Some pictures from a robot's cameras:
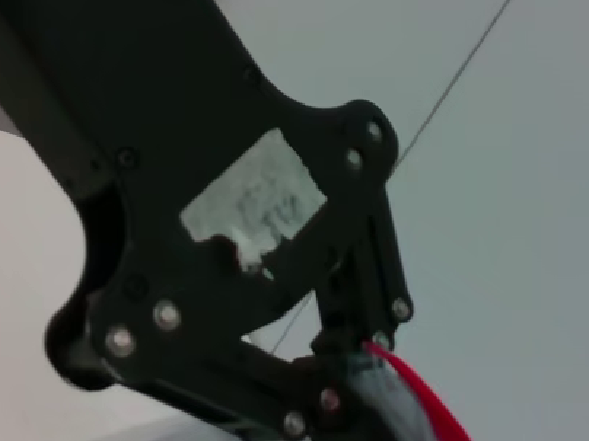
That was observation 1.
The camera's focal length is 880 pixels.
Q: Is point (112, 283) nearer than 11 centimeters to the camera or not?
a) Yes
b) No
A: b
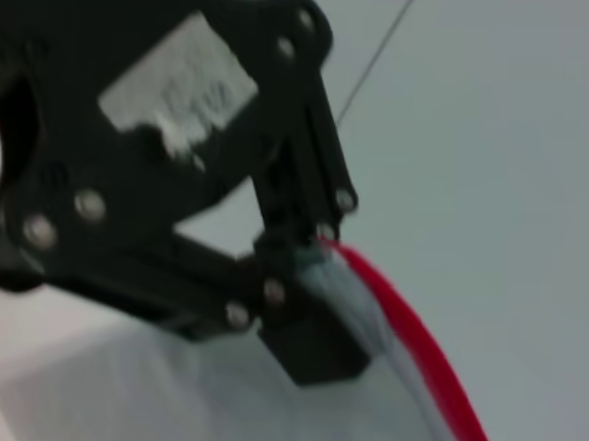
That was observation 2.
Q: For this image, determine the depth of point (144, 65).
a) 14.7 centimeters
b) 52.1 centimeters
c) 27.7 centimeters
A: a
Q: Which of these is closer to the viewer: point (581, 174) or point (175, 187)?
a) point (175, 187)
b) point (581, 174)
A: a
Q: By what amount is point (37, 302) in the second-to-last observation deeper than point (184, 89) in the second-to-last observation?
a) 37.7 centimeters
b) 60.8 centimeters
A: a
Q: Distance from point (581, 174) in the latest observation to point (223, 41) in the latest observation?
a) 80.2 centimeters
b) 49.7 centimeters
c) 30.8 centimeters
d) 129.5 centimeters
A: c
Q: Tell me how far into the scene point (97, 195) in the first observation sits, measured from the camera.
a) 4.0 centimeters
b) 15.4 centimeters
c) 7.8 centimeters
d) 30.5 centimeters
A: b
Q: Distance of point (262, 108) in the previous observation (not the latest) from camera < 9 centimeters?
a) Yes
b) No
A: b
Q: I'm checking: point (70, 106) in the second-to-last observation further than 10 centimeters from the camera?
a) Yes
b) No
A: a
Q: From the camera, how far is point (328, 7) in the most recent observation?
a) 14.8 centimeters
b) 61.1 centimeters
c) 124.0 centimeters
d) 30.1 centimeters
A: b
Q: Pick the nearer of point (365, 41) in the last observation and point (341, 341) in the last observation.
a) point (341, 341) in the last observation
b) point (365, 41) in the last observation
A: a
